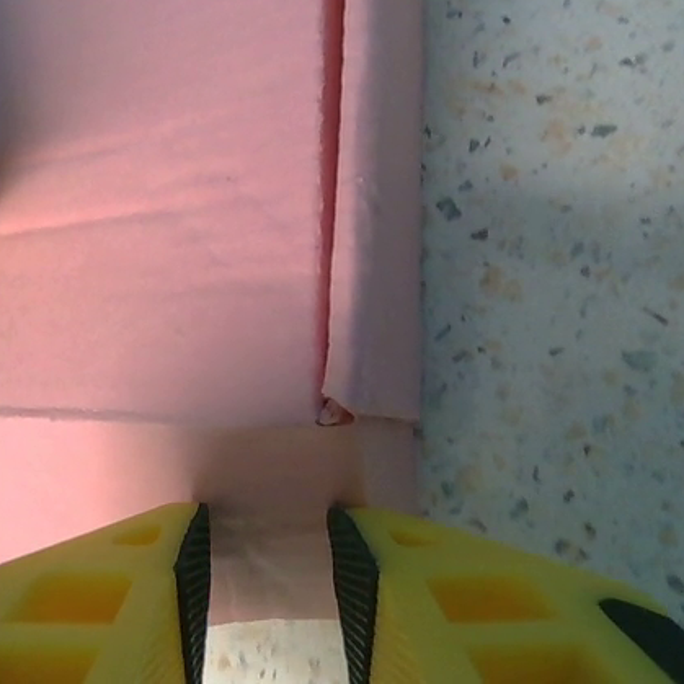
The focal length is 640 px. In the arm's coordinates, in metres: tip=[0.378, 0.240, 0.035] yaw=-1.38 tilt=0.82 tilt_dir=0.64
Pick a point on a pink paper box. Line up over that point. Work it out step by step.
Pink paper box: at (173, 87)
Where the gripper would land: (274, 536)
Gap right in the image ≈ -0.009 m
Gap up in the image ≈ 0.068 m
Image right, in the arm's axes = (cos(yaw), sin(yaw)) = (cos(-1.38), sin(-1.38)) = (0.190, -0.982)
Image up, in the arm's axes = (-sin(yaw), cos(yaw)) = (0.982, 0.190)
Move = gap right × image right + gap up × image up = -0.009 × (0.190, -0.982) + 0.068 × (0.982, 0.190) = (0.065, 0.022) m
Goal = tip + move = (0.378, 0.240) + (0.065, 0.022) = (0.443, 0.262) m
Length of the move = √(0.065² + 0.022²) = 0.069 m
Lined up before moving (within 0.02 m)? 0.069 ≥ 0.02, so no
